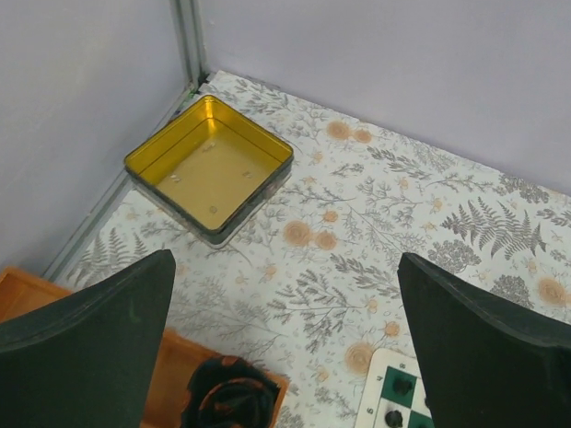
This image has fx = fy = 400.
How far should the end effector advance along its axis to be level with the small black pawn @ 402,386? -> approx. 5.8 centimetres
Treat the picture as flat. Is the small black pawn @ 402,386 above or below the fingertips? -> below
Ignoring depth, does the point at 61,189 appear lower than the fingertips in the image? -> no
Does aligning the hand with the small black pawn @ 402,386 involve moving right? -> yes
